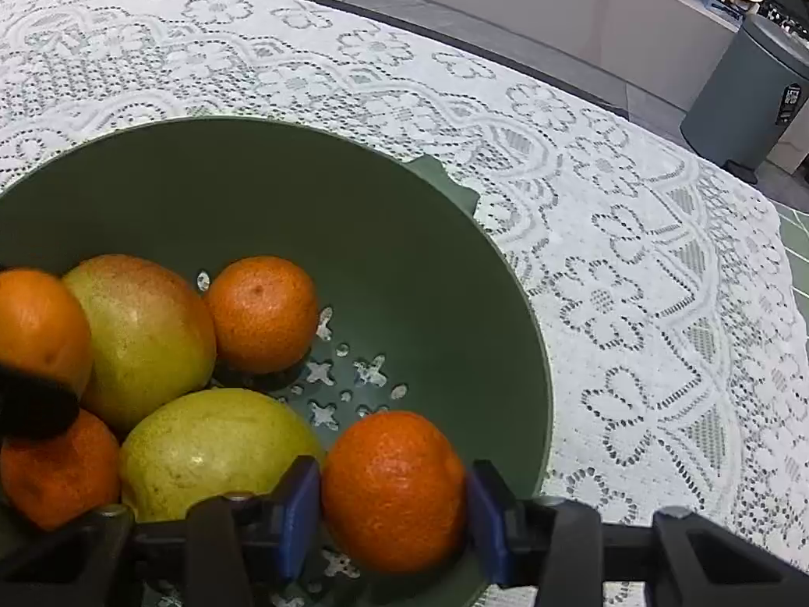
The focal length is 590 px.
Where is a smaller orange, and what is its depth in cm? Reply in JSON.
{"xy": [395, 493], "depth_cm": 13.4}
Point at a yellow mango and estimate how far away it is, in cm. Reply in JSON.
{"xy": [217, 449], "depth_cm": 15.9}
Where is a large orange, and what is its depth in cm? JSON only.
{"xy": [30, 324], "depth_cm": 13.6}
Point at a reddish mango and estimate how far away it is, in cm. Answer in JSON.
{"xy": [146, 332], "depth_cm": 18.0}
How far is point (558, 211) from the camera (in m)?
0.357
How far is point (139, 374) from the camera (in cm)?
17.8
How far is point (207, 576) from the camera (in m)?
0.070
